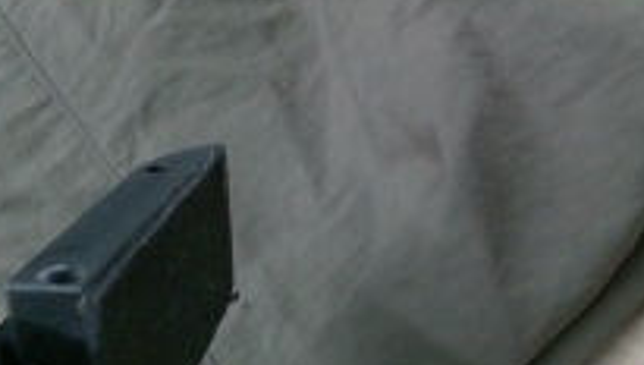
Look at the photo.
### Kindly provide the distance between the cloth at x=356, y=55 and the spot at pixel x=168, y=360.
Best guess: 9 cm.

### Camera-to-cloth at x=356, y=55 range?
16 cm, roughly.

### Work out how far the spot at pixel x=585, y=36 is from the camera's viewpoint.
The camera is 12 cm from the spot at pixel x=585, y=36.

